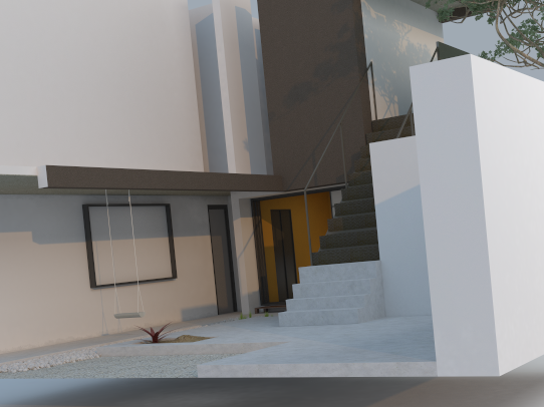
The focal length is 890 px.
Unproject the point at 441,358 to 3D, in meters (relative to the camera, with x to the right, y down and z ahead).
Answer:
(1.28, 1.17, 6.63)

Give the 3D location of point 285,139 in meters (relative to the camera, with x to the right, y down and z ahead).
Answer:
(0.22, -1.04, 14.71)

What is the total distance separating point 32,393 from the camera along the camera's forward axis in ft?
42.1

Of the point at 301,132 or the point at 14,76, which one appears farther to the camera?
the point at 301,132

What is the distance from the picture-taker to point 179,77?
15951 millimetres

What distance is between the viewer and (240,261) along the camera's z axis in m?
15.6

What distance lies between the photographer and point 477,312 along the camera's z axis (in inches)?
255

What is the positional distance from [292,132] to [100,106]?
3.10 m

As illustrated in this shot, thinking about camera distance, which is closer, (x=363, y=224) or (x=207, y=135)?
(x=363, y=224)

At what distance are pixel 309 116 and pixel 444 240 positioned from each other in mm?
8032

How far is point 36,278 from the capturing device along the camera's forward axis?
1267 centimetres

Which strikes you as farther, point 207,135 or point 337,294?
point 207,135

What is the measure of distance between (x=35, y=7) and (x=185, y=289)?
521 cm

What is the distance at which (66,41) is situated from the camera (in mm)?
13766

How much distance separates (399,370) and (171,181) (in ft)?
20.5

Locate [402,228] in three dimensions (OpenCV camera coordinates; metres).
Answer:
(1.66, 0.31, 11.20)

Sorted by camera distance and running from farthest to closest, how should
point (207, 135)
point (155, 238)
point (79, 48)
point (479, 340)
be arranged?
point (207, 135)
point (155, 238)
point (79, 48)
point (479, 340)

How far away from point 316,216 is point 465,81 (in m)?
11.3

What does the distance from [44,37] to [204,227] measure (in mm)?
4466

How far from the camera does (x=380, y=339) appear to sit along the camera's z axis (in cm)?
864

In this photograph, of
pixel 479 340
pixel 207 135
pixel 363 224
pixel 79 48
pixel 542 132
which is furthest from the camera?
pixel 207 135

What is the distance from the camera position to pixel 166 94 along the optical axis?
1559 centimetres

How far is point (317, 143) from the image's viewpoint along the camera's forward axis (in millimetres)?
14372
